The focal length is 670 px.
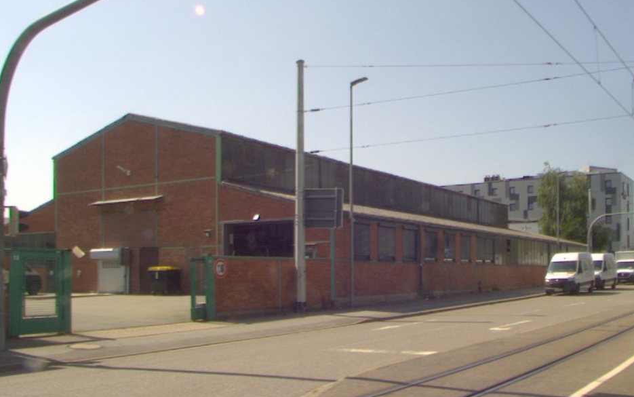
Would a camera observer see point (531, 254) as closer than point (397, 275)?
No

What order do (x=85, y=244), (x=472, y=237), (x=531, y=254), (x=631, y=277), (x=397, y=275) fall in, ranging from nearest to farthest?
1. (x=397, y=275)
2. (x=85, y=244)
3. (x=472, y=237)
4. (x=531, y=254)
5. (x=631, y=277)

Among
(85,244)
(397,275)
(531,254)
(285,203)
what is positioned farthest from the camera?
(531,254)

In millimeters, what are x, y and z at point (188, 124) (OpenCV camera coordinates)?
(-6075, -3353, 33043)

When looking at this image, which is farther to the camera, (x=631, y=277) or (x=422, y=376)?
(x=631, y=277)

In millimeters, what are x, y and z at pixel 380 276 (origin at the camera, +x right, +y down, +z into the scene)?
(2968, 3491, 30665)

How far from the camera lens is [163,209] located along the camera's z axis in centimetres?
3357

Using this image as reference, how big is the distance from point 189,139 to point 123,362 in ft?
67.8

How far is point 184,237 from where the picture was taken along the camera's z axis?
32.6m

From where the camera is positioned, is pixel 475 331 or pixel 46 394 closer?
pixel 46 394

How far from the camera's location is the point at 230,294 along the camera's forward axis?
73.4 feet

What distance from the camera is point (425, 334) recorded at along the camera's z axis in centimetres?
1746

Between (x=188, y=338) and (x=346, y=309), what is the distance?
35.2ft

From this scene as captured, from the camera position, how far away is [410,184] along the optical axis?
47131mm

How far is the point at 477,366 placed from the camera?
1030cm

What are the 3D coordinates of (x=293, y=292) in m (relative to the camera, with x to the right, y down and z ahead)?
(-0.87, 3.45, 25.22)

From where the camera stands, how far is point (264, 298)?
23.8 meters

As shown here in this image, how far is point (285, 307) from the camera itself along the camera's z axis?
24.7 metres

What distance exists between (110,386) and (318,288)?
1701cm

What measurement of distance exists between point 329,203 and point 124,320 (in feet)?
27.5

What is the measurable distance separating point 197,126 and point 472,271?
18309mm

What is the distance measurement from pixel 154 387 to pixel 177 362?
11.5 feet

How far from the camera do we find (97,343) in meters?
15.7
